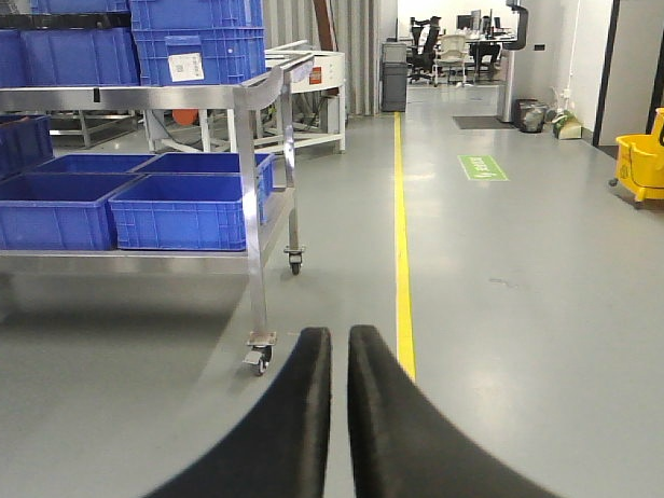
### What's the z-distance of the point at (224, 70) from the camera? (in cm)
Approximately 149.2 cm.

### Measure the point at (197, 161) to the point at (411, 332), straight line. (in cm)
The distance is about 109.8 cm.

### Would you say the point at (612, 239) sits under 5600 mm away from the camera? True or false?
true

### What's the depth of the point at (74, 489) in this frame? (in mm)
Roughly 1318 mm.

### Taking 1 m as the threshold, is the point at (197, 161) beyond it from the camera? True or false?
true

